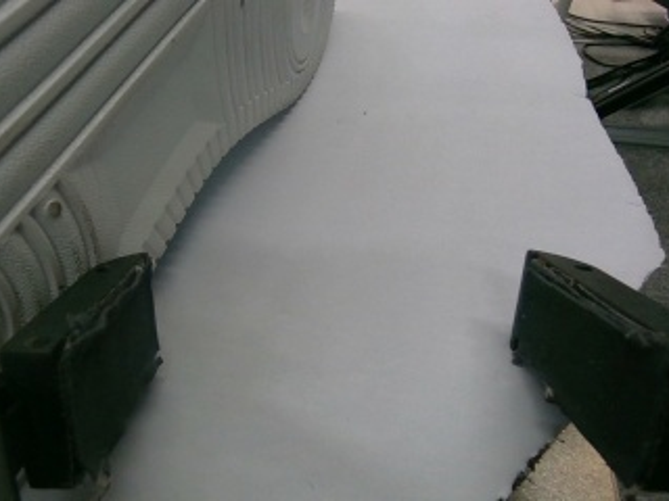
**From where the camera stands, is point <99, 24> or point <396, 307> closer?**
Point <99, 24>.

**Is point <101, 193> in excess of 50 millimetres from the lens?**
Yes.

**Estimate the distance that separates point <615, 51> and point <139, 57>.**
About 1819 millimetres.

